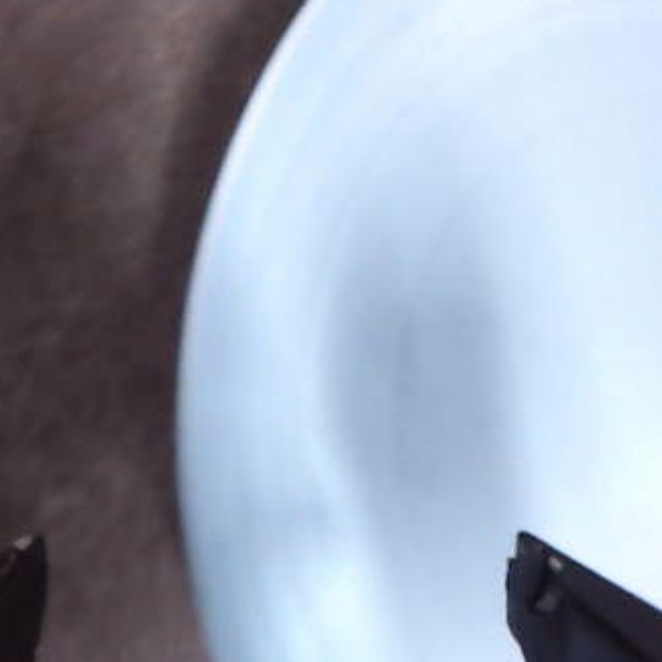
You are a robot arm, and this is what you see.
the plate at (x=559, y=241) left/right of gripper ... right
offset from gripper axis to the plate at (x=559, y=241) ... right 5.1 cm, up 3.7 cm
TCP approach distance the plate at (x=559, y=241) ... 5.1 cm
